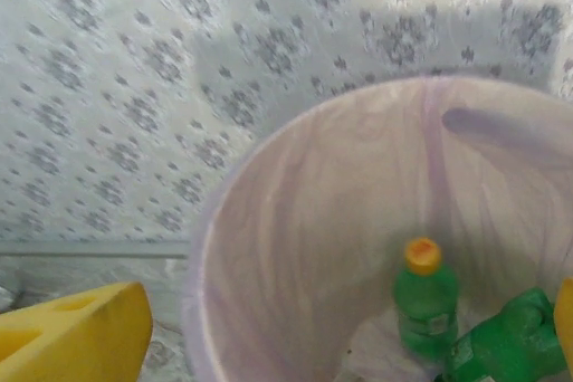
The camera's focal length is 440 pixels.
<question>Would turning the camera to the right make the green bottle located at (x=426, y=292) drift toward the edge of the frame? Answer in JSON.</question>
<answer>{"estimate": "no"}</answer>
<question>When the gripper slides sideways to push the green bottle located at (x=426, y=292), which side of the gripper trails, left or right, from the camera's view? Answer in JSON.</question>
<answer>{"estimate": "left"}</answer>
